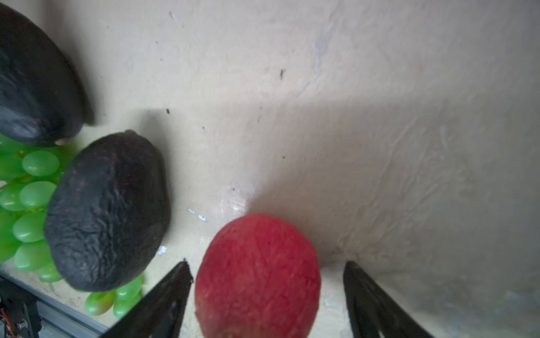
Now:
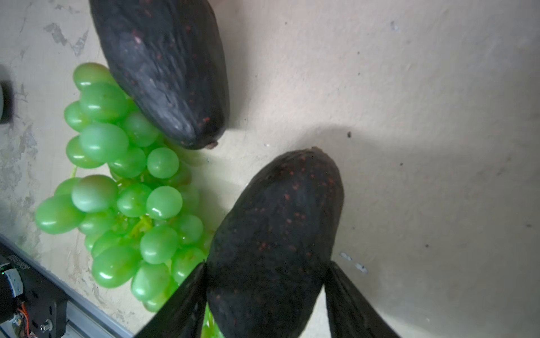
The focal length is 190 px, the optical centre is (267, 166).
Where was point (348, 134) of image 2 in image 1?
[167, 111]
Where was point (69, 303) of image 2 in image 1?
[39, 303]
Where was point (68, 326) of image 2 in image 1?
[43, 322]
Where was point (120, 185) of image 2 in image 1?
[2, 188]
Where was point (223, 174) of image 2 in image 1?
hidden
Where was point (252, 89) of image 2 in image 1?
[102, 88]
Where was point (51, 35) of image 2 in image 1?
out of view
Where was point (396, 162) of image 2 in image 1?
[200, 127]
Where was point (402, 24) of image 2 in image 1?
[176, 12]
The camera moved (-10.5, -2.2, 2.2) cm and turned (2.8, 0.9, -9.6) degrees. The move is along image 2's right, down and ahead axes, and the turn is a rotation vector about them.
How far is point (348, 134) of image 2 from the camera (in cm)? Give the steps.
In image 1: (167, 111)
Lens distortion: small
With the camera's turn undone = (167, 111) rotated by (-2.8, -0.9, 9.6) degrees = (174, 105)
Shift in x = 174 − 348 = -174 px
Pixels from centre = 174 − 267 = -93 px
Depth = (focal length × move right − pixels from centre × move ahead) ÷ shift = (190 × (-10.5) − (-93) × 2.2) ÷ (-174) = (-1995 − (-204.6)) ÷ (-174) = -1790.4 ÷ (-174) = 10.3 cm
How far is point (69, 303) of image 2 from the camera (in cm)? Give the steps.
In image 1: (39, 303)
Lens distortion: small, but non-square pixels can throw off triangulation
Estimated depth ≈ 22.3 cm
